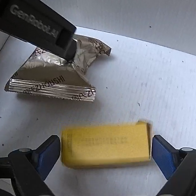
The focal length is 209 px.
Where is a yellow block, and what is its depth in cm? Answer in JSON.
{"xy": [105, 146], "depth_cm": 15.5}
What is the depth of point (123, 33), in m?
0.240
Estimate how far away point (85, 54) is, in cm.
19.8
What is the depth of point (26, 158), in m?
0.085
